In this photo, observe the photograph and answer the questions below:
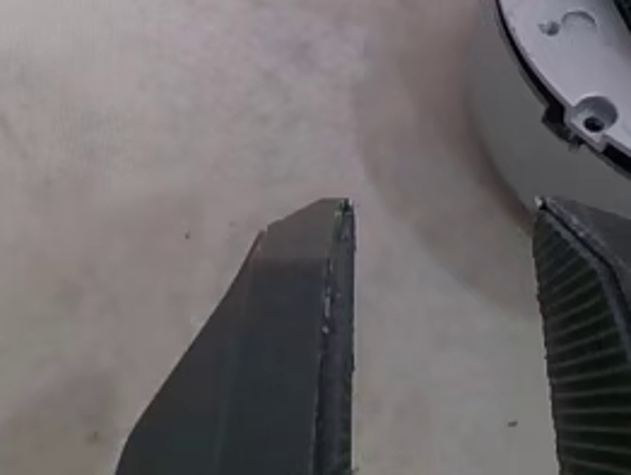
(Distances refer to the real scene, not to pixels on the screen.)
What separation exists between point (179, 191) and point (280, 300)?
0.113 m

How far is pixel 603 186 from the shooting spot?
15.3 cm

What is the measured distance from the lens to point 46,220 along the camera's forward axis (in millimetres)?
182

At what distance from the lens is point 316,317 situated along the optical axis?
0.074m

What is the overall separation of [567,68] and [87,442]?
0.099 metres

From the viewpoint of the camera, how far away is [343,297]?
0.079 metres

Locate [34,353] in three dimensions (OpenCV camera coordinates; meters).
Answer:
(-0.048, 0.020, 0.169)

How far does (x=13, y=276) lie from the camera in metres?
0.176

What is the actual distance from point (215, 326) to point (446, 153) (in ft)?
0.406

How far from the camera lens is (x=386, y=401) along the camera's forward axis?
166 mm

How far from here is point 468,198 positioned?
187 millimetres

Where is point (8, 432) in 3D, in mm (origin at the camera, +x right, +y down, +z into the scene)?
(-50, 32, 162)

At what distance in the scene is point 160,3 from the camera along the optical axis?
20.9 centimetres

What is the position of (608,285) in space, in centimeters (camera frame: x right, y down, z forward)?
(2.4, 0.4, 7.6)

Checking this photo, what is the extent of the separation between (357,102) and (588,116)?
0.059 metres

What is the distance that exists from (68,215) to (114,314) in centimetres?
2.3

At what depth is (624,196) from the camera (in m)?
0.150
